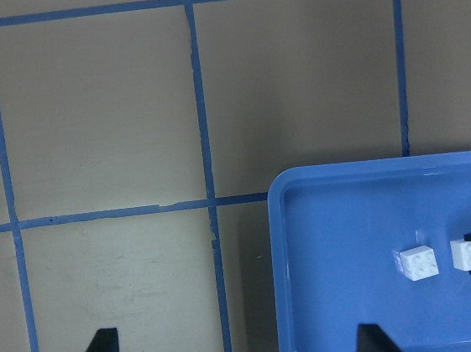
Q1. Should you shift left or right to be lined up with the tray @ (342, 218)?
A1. To center on the tray @ (342, 218), the arm must translate right.

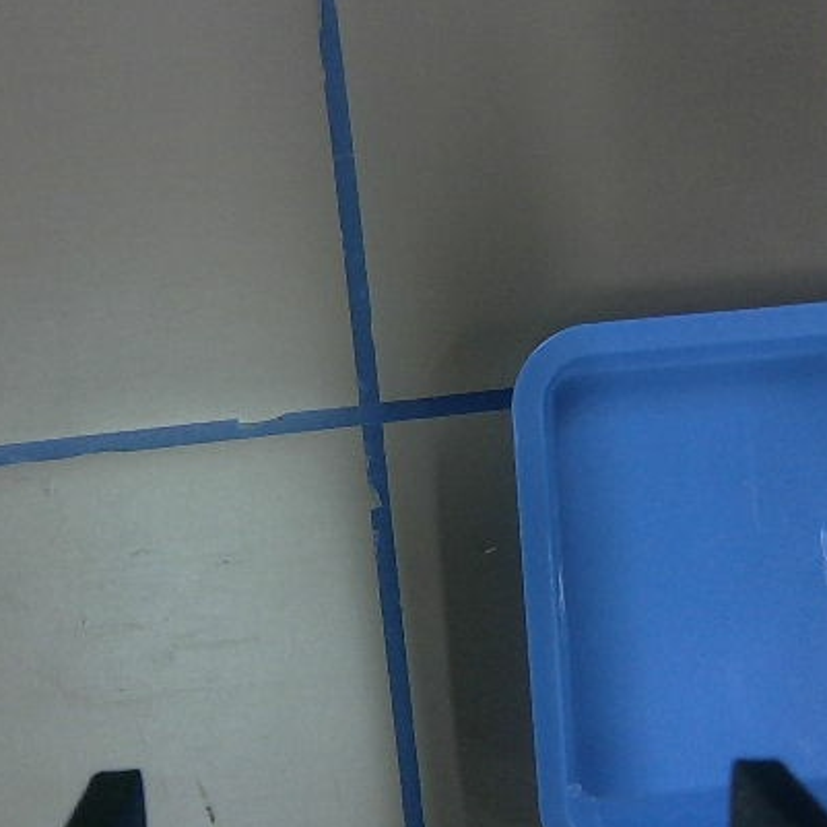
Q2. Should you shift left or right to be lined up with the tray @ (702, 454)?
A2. To center on the tray @ (702, 454), the arm must translate right.

